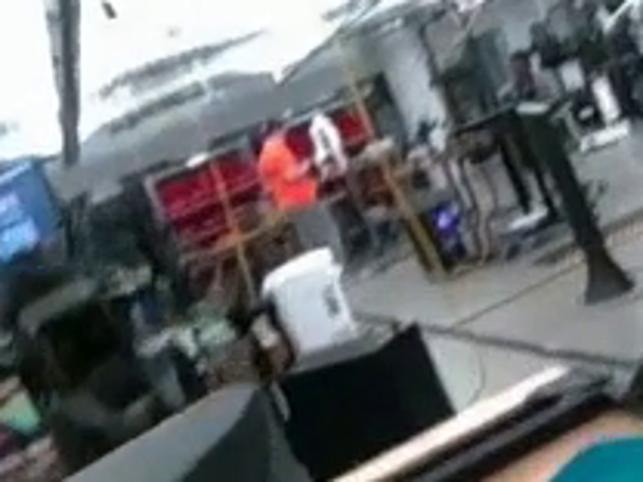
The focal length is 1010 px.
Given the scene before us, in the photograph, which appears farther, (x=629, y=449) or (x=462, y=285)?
(x=462, y=285)

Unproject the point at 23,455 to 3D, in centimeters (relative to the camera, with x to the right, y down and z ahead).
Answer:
(-16.8, 12.3, 59.5)

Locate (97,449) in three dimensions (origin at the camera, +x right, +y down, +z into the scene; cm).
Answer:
(-12.4, 11.8, 58.5)

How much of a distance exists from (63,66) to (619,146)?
2.785 m

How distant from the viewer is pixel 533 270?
17.108 ft

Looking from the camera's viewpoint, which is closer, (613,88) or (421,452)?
(421,452)

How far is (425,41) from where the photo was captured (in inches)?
208.24

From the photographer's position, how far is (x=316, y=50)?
5.245 metres

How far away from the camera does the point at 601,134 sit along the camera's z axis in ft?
16.824

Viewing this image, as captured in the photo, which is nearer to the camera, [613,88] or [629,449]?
[629,449]

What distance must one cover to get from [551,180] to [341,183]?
1088 millimetres

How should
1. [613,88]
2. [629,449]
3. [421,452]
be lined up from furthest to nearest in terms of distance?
[613,88] → [421,452] → [629,449]

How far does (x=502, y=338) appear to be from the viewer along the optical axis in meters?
4.557

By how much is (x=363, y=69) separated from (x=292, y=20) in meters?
0.435

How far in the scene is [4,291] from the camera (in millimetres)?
672

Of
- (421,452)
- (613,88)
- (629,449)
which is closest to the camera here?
(629,449)

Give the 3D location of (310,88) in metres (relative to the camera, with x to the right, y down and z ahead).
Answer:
(-0.039, -0.781, 5.237)

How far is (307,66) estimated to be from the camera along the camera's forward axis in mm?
5237

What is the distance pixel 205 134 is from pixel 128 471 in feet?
16.767

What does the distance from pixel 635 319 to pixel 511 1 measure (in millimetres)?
1910

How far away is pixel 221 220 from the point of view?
4934mm

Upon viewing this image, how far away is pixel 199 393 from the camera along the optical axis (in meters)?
0.607

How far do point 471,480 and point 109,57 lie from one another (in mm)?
4504
